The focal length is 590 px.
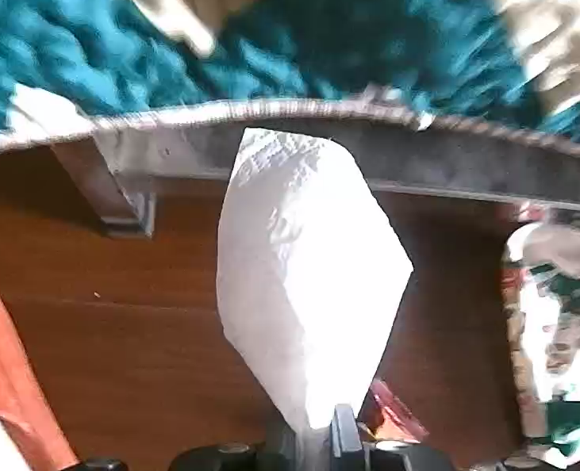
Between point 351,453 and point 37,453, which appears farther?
point 37,453

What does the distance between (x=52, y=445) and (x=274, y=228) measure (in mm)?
302

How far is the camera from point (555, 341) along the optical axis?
406 mm

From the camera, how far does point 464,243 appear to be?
444mm

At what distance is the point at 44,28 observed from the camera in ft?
0.59

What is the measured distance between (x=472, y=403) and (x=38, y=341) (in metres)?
0.32

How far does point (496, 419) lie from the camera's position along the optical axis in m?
0.40

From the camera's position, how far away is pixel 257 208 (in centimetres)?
14.9

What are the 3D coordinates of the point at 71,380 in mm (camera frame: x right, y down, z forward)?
(-158, 102, 398)

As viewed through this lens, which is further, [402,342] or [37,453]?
[402,342]

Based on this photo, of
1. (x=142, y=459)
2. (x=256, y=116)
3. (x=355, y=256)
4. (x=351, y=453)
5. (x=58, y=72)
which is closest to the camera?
(x=351, y=453)

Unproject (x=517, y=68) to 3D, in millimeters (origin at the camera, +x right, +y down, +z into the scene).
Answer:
(77, -58, 187)

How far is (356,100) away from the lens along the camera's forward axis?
23.8cm

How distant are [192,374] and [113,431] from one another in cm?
7.0

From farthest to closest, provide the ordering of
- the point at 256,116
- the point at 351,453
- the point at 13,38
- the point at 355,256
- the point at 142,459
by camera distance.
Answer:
the point at 142,459 → the point at 256,116 → the point at 13,38 → the point at 355,256 → the point at 351,453

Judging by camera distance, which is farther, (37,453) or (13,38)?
(37,453)

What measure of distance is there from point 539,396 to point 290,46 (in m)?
0.30

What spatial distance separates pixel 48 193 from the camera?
0.45 meters

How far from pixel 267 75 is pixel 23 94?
94 millimetres

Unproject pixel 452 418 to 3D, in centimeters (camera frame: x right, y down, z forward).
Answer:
(11.6, 13.0, 39.8)

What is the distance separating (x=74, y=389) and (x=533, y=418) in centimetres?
32.8

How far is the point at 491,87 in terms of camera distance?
0.671ft

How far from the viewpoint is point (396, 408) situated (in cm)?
38.6
